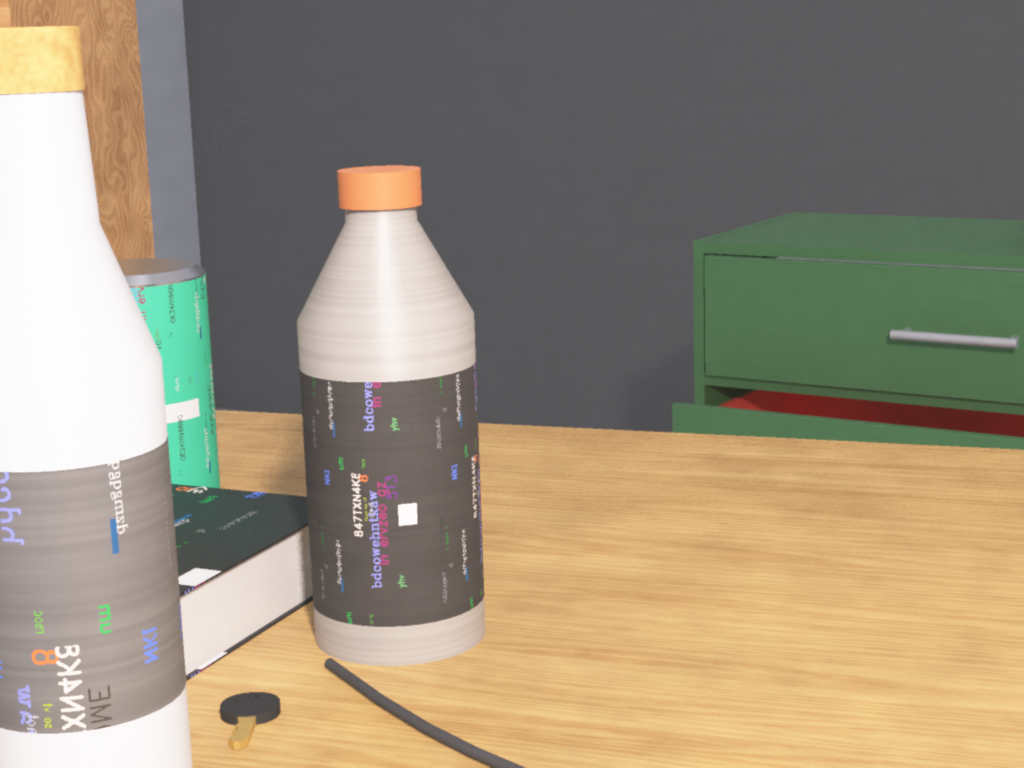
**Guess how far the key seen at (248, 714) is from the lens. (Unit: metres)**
0.570

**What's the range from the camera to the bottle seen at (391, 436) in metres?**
0.601

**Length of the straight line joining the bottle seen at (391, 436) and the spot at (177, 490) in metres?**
0.174

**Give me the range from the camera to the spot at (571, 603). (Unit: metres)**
0.679

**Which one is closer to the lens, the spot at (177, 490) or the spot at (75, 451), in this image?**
spot at (75, 451)

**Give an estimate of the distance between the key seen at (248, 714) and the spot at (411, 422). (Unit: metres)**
0.115

